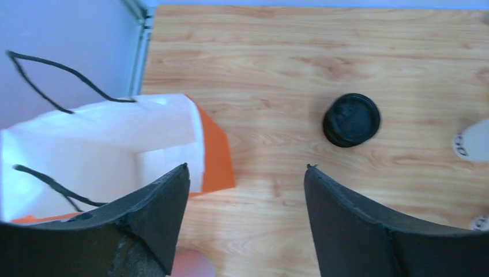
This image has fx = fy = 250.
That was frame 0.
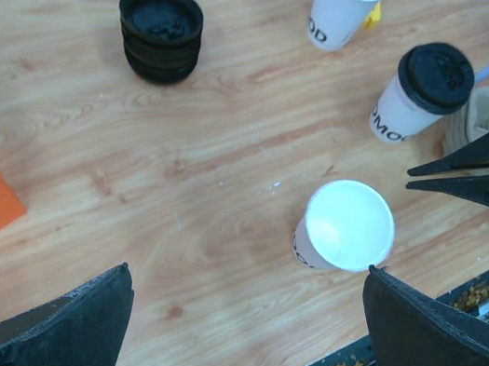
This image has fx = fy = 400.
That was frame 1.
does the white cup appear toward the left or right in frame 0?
right
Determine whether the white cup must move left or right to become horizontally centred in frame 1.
left
